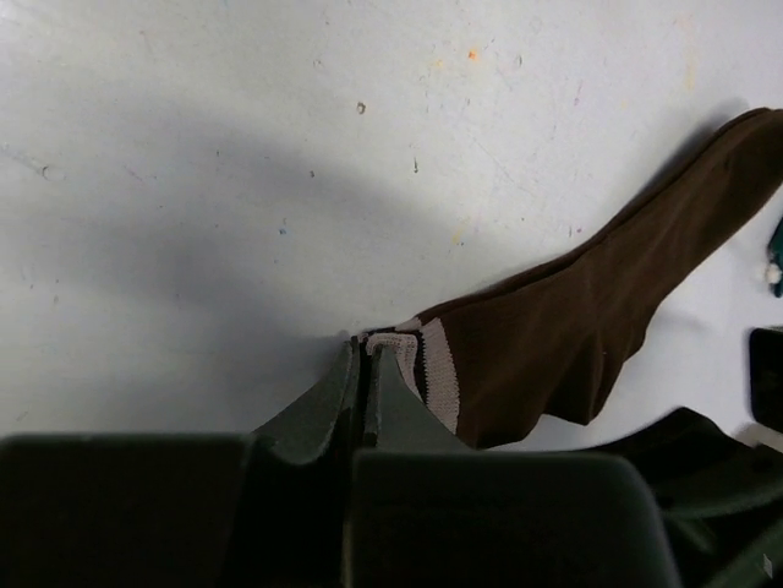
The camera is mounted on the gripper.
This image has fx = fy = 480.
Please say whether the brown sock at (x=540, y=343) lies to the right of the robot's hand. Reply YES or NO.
YES.

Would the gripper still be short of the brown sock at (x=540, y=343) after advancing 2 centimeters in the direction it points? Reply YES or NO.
YES.

